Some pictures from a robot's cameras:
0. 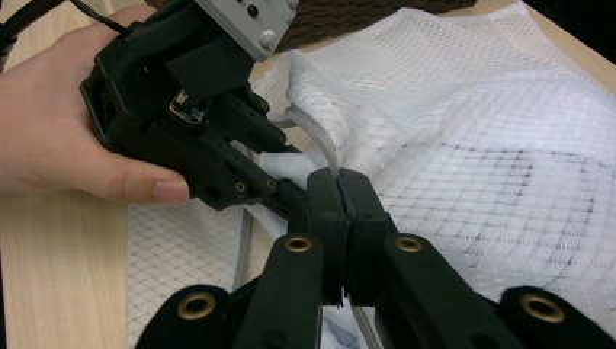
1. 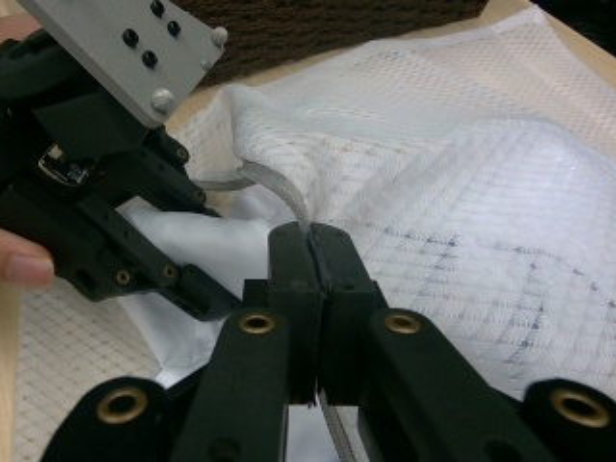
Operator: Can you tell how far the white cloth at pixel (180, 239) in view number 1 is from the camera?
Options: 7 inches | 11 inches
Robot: 7 inches
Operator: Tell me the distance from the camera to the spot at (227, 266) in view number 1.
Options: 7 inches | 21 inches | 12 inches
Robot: 7 inches
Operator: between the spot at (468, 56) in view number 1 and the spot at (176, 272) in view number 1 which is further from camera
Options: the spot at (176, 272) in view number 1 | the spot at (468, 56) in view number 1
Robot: the spot at (468, 56) in view number 1
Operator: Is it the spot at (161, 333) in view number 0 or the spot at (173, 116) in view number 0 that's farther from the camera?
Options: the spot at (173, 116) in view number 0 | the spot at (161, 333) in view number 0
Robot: the spot at (173, 116) in view number 0
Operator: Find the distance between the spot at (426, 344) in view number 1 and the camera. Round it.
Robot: 3 inches
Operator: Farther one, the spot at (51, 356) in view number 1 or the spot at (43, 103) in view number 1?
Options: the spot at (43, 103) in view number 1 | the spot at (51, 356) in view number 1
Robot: the spot at (51, 356) in view number 1
